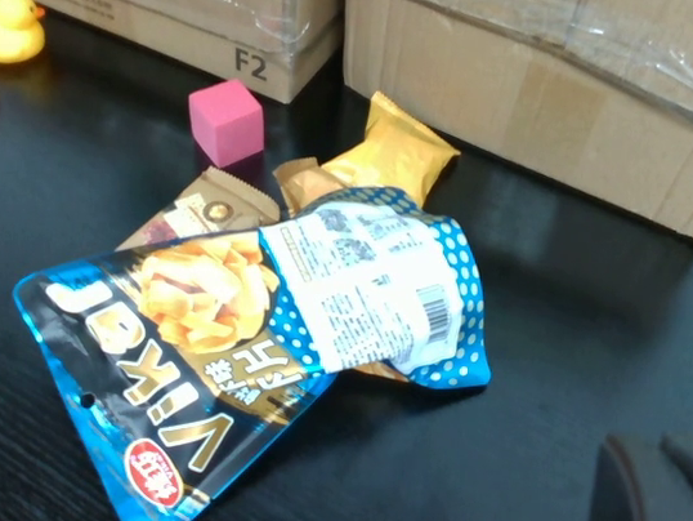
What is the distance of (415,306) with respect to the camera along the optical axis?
41.3 cm

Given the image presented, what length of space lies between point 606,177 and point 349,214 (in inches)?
7.35

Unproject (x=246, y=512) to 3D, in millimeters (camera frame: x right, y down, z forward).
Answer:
(-50, 127, 391)

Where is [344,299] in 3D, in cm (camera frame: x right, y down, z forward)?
(-0.1, 2.1, 40.7)

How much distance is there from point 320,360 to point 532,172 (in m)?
0.248

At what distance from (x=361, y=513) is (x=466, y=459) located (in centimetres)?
6.5

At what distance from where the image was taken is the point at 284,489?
40.0 centimetres

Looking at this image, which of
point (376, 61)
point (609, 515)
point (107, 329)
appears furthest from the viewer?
point (376, 61)

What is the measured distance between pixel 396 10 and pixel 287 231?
187 mm

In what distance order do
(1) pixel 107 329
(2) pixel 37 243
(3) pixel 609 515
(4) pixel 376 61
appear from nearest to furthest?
1. (3) pixel 609 515
2. (1) pixel 107 329
3. (2) pixel 37 243
4. (4) pixel 376 61

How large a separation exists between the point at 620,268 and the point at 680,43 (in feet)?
0.485

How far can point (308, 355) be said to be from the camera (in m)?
0.388

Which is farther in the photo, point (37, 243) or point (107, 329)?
point (37, 243)

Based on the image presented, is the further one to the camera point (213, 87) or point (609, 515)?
point (213, 87)

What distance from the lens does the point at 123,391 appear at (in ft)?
1.297

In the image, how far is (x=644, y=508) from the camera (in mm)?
94

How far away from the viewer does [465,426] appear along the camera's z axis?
0.429 meters

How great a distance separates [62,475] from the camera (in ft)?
1.294

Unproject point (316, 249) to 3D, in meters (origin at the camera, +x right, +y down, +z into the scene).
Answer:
(-0.016, -0.006, 0.420)

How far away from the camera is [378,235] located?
43.5 centimetres

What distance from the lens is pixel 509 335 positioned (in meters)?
0.468

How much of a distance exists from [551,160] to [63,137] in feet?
1.095
